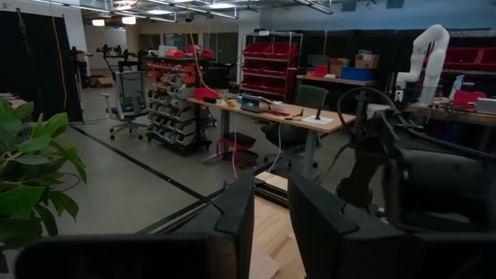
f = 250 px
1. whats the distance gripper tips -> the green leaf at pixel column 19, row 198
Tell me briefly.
About 24.4 cm straight-line.
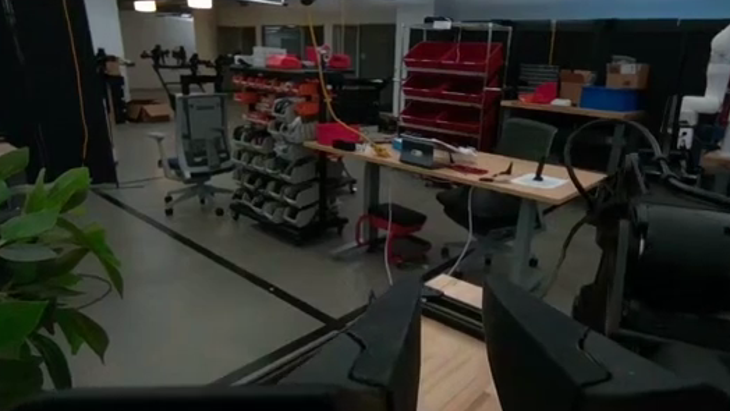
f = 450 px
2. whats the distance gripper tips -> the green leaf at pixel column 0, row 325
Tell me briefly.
About 24.5 cm straight-line.
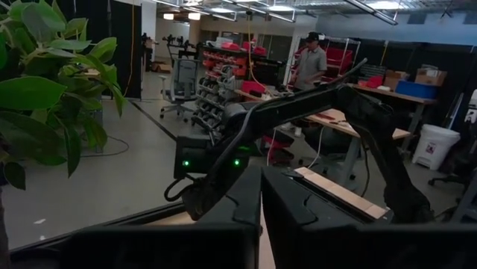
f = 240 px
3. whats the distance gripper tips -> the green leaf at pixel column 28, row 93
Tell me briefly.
About 17.9 cm straight-line.
